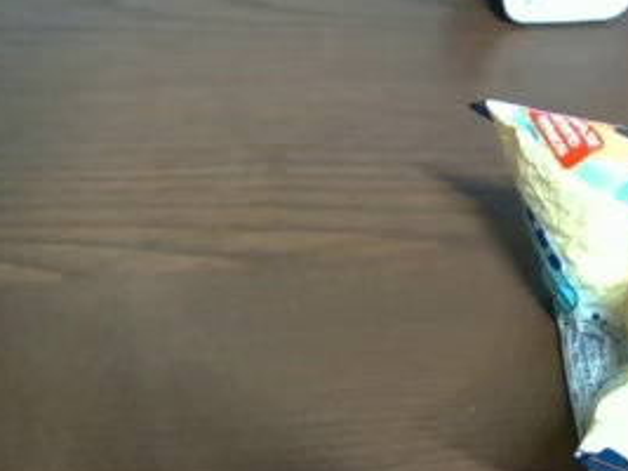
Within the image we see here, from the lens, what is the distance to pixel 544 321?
30.3 centimetres

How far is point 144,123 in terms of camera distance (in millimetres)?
389

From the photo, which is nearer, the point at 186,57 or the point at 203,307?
the point at 203,307

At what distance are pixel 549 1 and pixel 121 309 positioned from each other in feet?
1.086

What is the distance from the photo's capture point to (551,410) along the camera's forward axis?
10.68 inches

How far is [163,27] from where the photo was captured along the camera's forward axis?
0.466 metres

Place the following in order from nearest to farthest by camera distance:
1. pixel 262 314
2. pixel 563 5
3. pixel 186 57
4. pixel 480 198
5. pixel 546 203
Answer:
pixel 546 203
pixel 262 314
pixel 480 198
pixel 186 57
pixel 563 5

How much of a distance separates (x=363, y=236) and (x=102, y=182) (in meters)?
0.124

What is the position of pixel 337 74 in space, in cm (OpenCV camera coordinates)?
(1.3, -8.9, 43.3)

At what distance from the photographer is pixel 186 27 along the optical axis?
46.7 centimetres

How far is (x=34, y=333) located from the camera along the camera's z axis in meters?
0.284

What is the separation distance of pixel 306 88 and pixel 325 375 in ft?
0.637

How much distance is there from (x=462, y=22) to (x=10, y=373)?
1.132 feet

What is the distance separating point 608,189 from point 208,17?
0.294 meters

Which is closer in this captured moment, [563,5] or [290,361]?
[290,361]

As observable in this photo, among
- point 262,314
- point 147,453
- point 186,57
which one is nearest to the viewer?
point 147,453

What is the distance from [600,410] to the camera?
0.185 metres

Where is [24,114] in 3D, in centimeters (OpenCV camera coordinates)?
(-14.9, -6.2, 39.1)

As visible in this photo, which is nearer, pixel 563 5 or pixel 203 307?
pixel 203 307

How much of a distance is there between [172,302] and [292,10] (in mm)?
255

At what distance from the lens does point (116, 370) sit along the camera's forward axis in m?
0.274

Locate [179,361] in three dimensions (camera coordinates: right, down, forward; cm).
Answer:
(-5.0, 4.7, 27.9)

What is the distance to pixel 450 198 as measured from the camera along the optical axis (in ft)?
1.168
